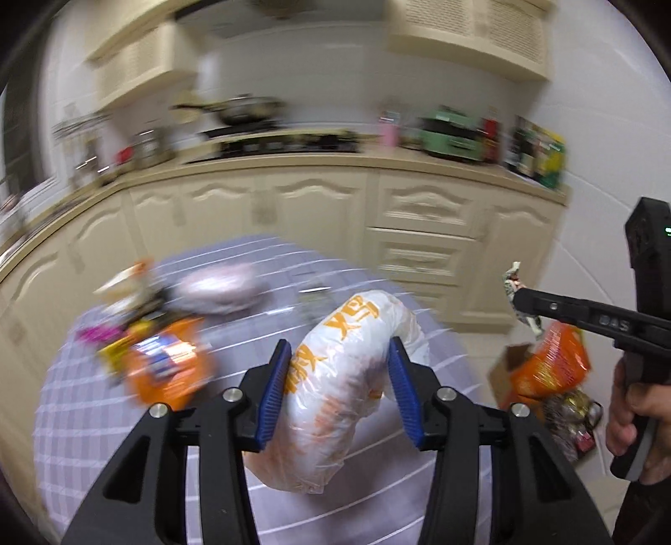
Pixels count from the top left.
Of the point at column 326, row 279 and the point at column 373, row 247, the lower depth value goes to the point at column 326, row 279.
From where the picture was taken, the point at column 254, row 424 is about 66 millimeters away.
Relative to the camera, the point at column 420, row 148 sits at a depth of 1045 millimeters.
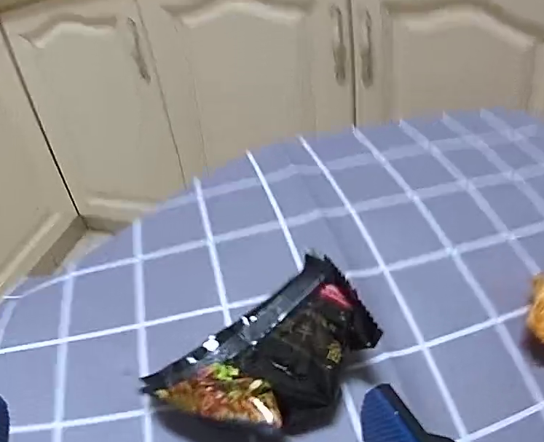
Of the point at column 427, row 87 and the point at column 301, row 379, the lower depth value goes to the point at column 301, row 379.
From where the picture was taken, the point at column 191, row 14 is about 782 millimeters away.
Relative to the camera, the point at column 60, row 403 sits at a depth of 142 millimeters.
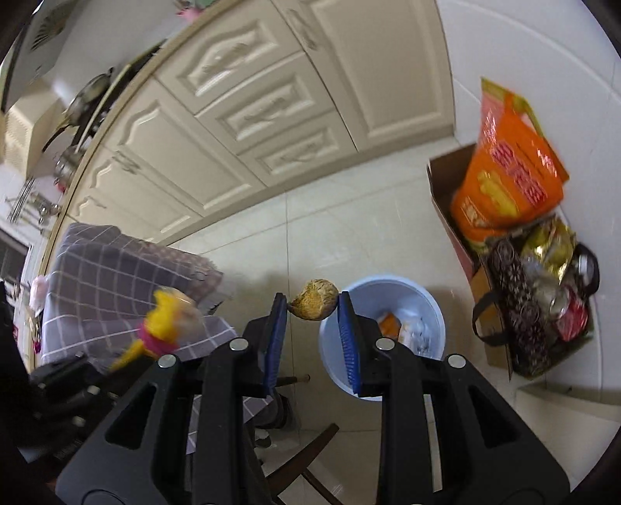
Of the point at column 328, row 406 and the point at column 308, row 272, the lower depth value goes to the point at column 328, row 406.
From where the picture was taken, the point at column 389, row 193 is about 835 millimeters away.
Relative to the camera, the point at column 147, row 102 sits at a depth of 547 millimeters.
